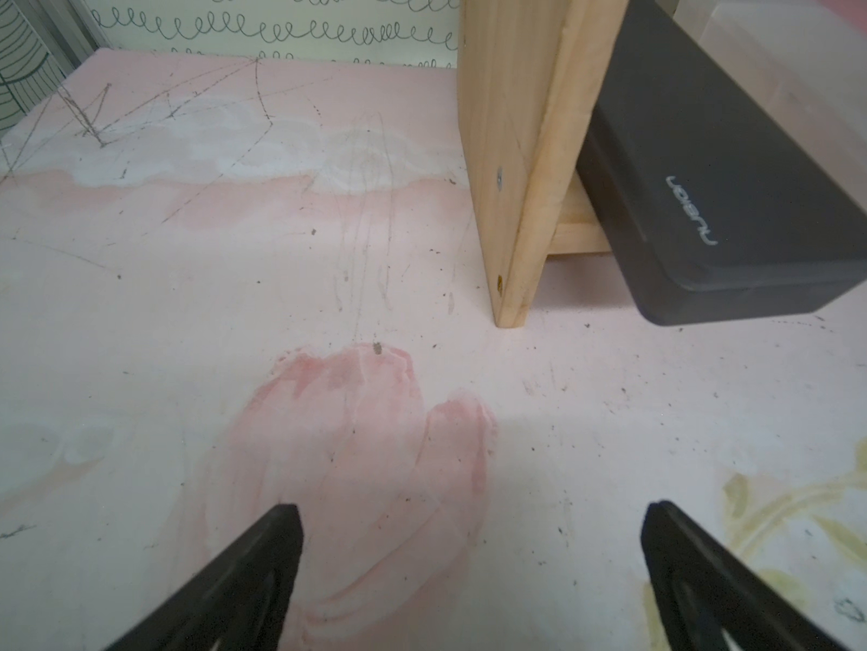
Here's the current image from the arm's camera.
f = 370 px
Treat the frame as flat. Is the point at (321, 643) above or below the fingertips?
Below.
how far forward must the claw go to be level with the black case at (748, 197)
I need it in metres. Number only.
0.053
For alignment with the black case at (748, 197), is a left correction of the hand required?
No.
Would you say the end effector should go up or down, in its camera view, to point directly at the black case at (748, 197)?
up
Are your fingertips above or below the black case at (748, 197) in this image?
Below.
